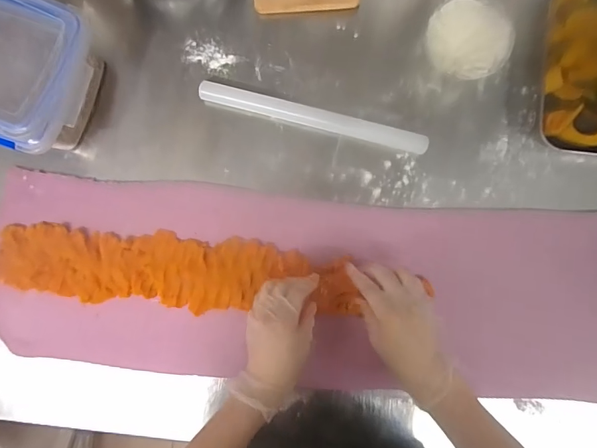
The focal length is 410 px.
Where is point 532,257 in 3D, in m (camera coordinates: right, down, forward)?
(0.322, 0.044, 0.572)

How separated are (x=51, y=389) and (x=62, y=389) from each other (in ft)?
0.050

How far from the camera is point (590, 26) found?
528 mm

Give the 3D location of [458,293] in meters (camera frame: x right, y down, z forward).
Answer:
(0.218, 0.094, 0.569)

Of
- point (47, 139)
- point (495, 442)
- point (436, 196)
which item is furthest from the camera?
point (436, 196)

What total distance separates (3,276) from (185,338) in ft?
0.883

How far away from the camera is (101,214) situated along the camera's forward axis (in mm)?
578

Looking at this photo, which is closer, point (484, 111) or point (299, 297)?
point (299, 297)

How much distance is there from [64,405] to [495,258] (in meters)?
0.676

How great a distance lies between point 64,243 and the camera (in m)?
0.565

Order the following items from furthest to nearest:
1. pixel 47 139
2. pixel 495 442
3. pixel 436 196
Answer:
pixel 436 196 > pixel 47 139 > pixel 495 442

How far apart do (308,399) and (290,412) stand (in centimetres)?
2.9

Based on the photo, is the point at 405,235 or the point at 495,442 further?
the point at 405,235

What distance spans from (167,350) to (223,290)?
116 mm

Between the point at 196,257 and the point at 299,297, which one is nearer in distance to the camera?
the point at 299,297

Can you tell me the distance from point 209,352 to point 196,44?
43.8 cm

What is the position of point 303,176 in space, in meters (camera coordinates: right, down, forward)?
(0.006, -0.069, 0.576)

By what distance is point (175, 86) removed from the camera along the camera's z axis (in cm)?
57.6

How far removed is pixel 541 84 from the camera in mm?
549

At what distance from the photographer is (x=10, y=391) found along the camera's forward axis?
588mm

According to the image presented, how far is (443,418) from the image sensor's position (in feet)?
1.449

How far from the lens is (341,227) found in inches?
22.73

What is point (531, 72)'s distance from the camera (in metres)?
0.569
